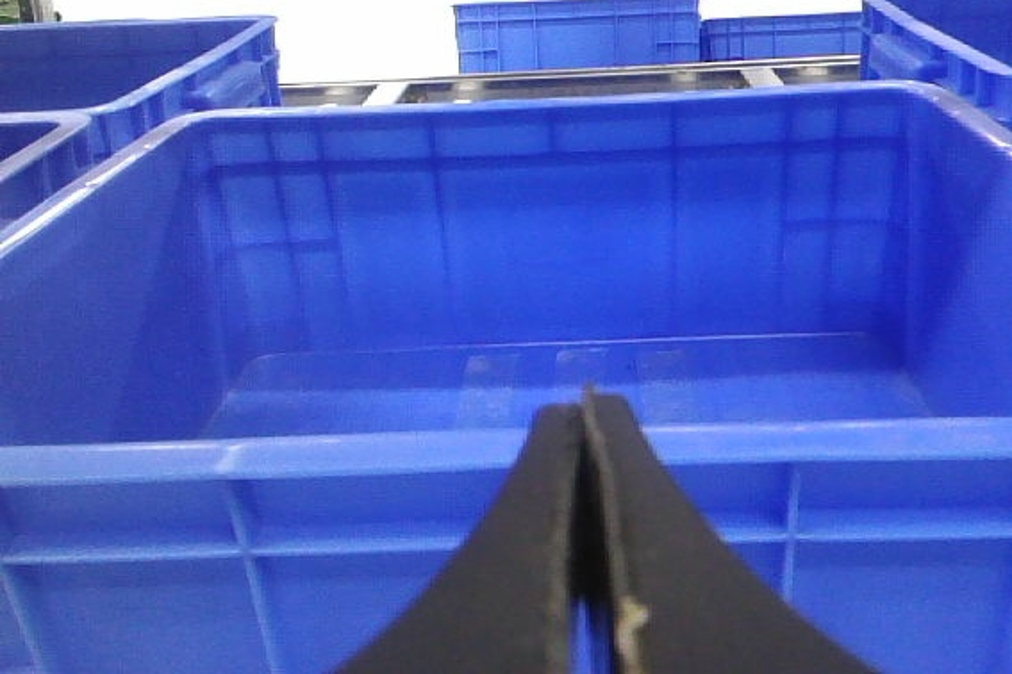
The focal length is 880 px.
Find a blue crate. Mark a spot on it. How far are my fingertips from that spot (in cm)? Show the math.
Where the fingertips would meet: pixel (588, 466), depth ~ 11.7 cm
Blue crate: pixel (625, 31), depth ~ 154.6 cm
Forward = object depth - fingertip depth = 154.6 - 11.7 = 142.9 cm
Right of the fingertips ~ 10.2 cm
Down from the fingertips ~ -37.4 cm
Total distance = sqrt(forward**2 + right**2 + down**2) = sqrt(142.9**2 + 10.2**2 + (-37.4)**2) = 148.1 cm
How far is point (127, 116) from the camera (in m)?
0.544
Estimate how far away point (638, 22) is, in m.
1.543
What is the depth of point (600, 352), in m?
0.548
